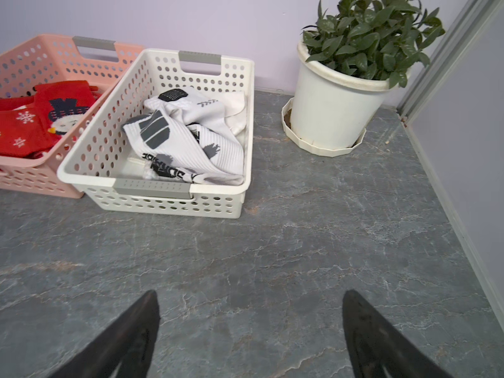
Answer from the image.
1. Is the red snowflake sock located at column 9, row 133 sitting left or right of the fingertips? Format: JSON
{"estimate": "left"}
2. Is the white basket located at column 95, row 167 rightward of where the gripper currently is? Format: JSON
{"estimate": false}
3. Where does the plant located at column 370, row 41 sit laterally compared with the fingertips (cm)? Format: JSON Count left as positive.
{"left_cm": -14.8}
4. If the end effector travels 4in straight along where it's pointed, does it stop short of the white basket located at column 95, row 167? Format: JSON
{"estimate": true}
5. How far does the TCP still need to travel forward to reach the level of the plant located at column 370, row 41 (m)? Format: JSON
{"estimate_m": 0.246}
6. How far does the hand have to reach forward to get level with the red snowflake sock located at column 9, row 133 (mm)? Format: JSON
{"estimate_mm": 243}
